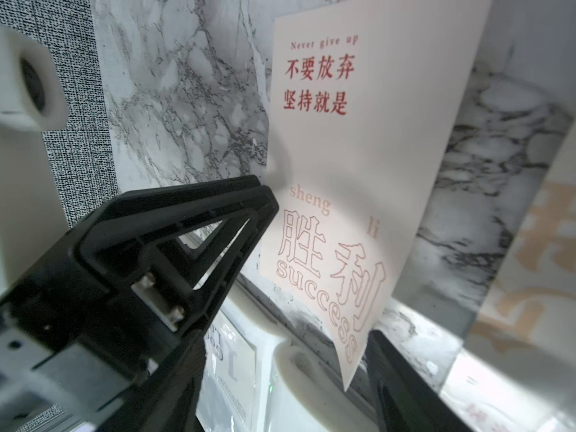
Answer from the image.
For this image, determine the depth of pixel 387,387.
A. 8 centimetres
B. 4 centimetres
A.
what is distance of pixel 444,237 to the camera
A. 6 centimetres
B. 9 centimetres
B.
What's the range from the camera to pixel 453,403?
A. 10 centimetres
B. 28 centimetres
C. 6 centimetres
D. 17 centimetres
A.
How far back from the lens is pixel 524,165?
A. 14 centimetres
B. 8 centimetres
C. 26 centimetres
B.
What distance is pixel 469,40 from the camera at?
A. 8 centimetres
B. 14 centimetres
A.
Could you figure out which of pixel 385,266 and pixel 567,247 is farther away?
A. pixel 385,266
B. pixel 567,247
A.
